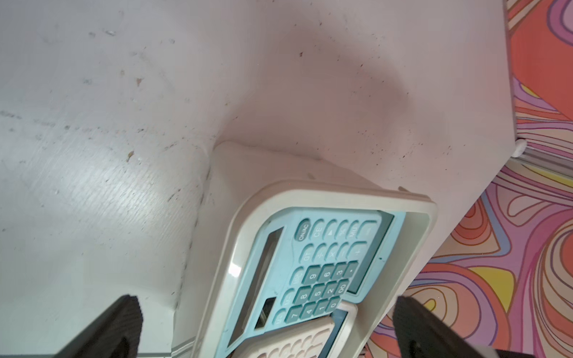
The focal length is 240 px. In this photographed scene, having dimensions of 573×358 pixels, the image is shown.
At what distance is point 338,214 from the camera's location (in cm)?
19.3

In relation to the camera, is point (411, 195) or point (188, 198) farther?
point (188, 198)

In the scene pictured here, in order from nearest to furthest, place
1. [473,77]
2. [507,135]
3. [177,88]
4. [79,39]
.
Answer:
[79,39] → [177,88] → [473,77] → [507,135]

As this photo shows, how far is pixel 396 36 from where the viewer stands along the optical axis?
1.012 ft

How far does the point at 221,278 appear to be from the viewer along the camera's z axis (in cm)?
14.0

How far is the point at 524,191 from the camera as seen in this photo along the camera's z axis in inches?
27.37

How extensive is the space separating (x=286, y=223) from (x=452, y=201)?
1.989ft

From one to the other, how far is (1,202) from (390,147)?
45.3cm

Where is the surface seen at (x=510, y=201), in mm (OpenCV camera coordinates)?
(636, 60, 705)

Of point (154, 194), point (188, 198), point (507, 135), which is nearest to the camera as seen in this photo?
point (154, 194)

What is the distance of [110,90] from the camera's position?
18.9cm

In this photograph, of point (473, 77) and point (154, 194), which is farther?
point (473, 77)

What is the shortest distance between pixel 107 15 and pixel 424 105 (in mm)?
421

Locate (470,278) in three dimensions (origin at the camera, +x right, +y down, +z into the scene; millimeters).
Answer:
(513, 260, 697)

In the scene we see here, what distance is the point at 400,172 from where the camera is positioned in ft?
1.456

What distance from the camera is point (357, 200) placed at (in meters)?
0.166

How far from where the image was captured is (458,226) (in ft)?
2.497

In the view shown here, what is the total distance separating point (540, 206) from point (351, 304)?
2.357 feet

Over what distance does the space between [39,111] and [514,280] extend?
0.942 m

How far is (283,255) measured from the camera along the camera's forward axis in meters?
0.181

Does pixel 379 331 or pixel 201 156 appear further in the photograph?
pixel 379 331

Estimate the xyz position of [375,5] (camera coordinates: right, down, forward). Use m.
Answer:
(0.101, -0.186, 0.275)

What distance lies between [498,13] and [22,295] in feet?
2.313
